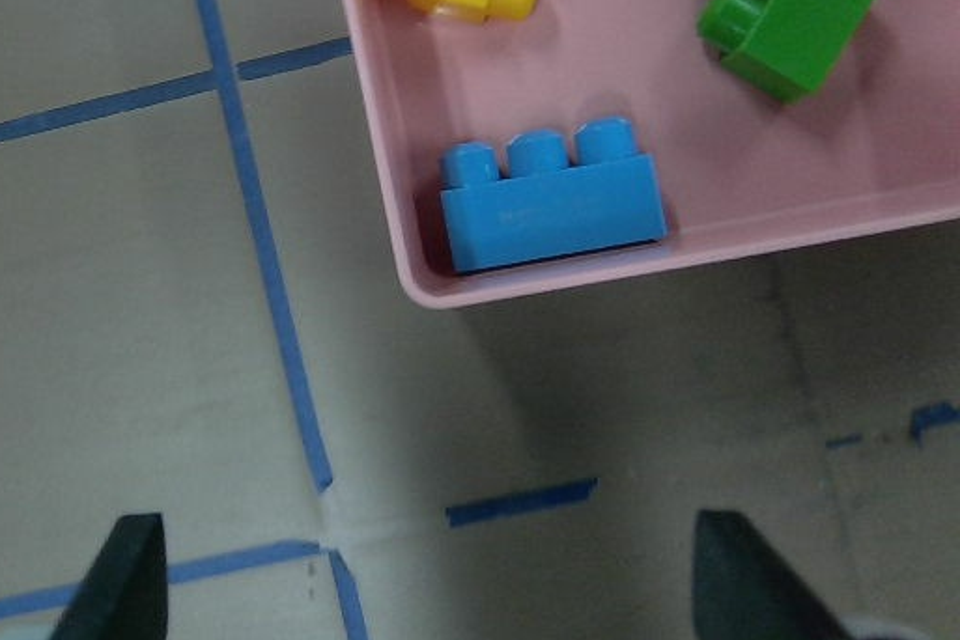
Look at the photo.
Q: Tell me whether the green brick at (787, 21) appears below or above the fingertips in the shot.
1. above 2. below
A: 1. above
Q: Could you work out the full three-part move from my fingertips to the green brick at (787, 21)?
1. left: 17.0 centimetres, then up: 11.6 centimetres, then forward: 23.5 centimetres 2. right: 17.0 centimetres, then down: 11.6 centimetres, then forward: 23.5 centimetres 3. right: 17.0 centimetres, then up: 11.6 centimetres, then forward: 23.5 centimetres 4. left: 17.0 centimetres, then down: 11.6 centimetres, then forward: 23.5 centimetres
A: 3. right: 17.0 centimetres, then up: 11.6 centimetres, then forward: 23.5 centimetres
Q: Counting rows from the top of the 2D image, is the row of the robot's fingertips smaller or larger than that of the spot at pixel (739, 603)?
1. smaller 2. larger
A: 1. smaller
